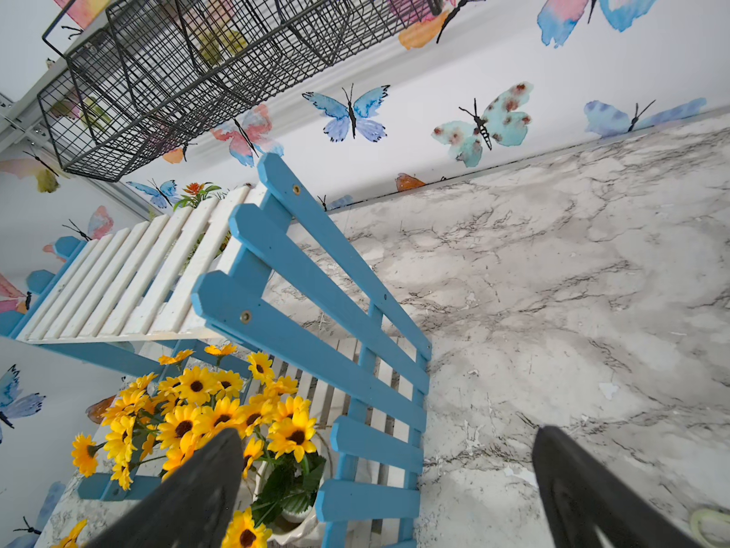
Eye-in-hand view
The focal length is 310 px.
> Compared with the spot at pixel [457, 403], is the spot at pixel [344, 488] farther from the camera? Yes or no?
no
> Compared with the spot at pixel [187, 150], is the spot at pixel [88, 356] farther from the camera? Yes or no?
no
> Compared with the spot at pixel [397, 396], is the spot at pixel [230, 317] farther from the camera? Yes or no?
no
